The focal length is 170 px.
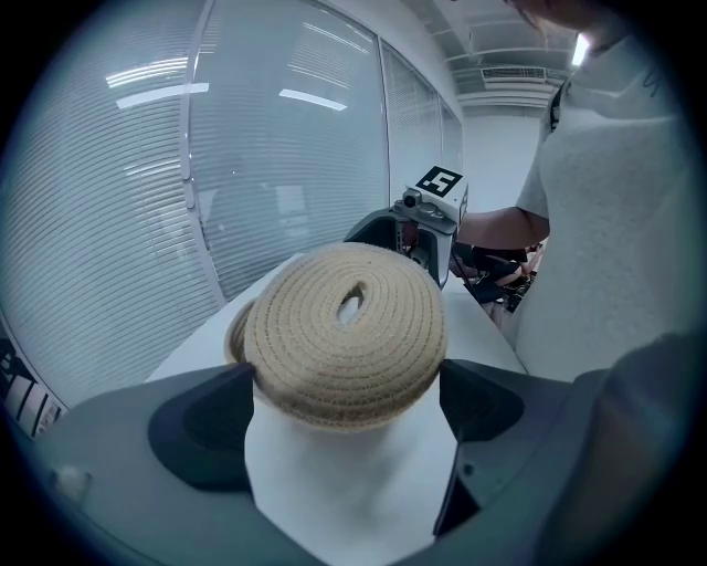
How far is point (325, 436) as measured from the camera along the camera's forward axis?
5.48 inches

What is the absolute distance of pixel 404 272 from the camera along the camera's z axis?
4.96 inches

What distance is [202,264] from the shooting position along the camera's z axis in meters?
0.461

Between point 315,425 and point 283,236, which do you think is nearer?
point 315,425

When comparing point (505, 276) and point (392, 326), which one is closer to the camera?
point (392, 326)

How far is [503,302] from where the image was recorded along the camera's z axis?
1449 mm

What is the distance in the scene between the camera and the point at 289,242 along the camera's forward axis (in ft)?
2.269

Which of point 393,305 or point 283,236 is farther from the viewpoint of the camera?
point 283,236

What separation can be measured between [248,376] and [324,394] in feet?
0.150

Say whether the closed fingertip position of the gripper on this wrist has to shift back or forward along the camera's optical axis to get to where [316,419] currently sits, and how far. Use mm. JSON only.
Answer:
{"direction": "back", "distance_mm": 36}

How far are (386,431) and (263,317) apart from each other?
0.559 feet

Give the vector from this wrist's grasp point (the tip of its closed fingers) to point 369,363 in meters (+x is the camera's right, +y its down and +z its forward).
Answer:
(0.001, -0.006, -0.018)

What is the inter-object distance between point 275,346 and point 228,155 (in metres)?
0.687

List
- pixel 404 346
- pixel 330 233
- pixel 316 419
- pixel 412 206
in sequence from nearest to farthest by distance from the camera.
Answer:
pixel 316 419 < pixel 404 346 < pixel 412 206 < pixel 330 233

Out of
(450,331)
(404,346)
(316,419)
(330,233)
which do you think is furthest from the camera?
(330,233)

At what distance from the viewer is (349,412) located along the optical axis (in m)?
0.075

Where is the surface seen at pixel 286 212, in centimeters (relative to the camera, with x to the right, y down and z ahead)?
(-28.2, -29.0, 63.6)

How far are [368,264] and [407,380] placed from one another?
8.6 centimetres

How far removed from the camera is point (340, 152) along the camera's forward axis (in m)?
0.707

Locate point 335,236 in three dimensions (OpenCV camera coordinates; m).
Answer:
(-0.101, -0.246, 0.859)

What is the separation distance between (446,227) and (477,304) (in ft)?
0.755

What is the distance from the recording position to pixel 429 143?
1238 mm

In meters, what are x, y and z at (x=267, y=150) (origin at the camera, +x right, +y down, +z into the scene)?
(-0.329, -0.500, 0.492)

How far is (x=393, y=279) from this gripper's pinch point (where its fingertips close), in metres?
0.061

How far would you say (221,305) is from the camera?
1.786 feet

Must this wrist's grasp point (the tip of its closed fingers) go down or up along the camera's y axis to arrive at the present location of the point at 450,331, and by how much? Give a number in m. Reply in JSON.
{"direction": "down", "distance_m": 0.034}
